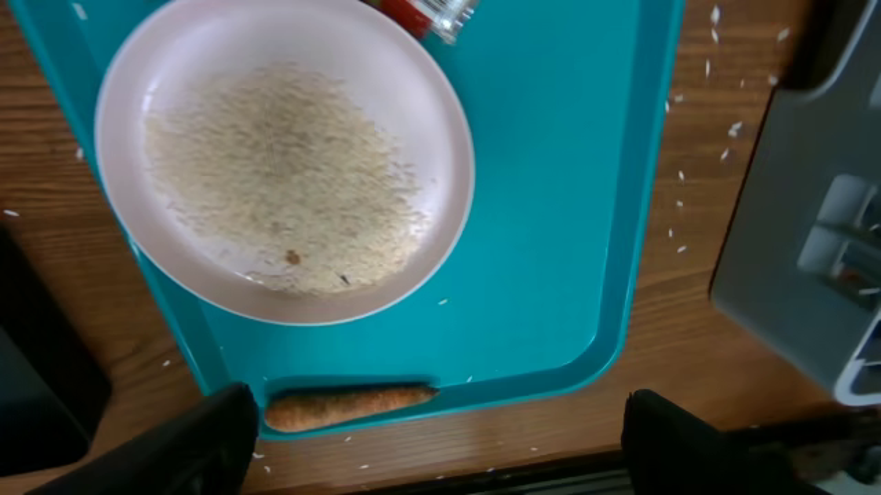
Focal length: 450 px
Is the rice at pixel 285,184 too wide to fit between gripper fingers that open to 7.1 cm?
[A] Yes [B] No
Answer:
A
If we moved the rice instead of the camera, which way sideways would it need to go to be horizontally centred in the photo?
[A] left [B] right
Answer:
B
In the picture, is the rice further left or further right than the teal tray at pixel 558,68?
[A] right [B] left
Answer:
B
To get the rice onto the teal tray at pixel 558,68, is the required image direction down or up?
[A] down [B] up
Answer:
B
